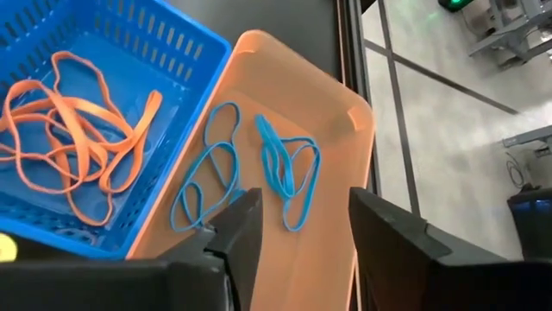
Could you estimate how far the spot at pixel (109, 70) is from the camera in mm? Leave out the unit. 207
Work out how far the spot at pixel (75, 159) is from the spot at pixel (303, 90). (Unit: mm) Leave out the unit. 174
Estimate how far from the lens the spot at pixel (511, 74) is. (Unit: mm) Leave out the unit. 2842
Find how much deeper the spot at pixel (492, 196) is than the spot at pixel (75, 159) in this image. (Unit: mm) Leave out the unit. 1842
does the camera sit more than 5000 millimeters from the spot at pixel (473, 111)
Reply YES or NO. NO
